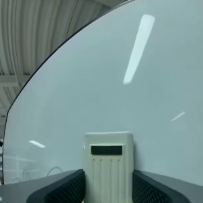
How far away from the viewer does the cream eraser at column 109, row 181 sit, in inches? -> 2.9 inches
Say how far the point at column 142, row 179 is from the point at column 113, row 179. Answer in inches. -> 1.1 inches
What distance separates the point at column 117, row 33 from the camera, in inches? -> 9.0 inches
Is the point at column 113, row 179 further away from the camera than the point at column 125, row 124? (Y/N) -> N
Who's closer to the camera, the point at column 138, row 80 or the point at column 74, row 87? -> The point at column 138, row 80
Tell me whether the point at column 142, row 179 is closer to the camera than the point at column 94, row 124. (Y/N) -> Y
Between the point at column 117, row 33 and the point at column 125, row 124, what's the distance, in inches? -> 8.6 inches
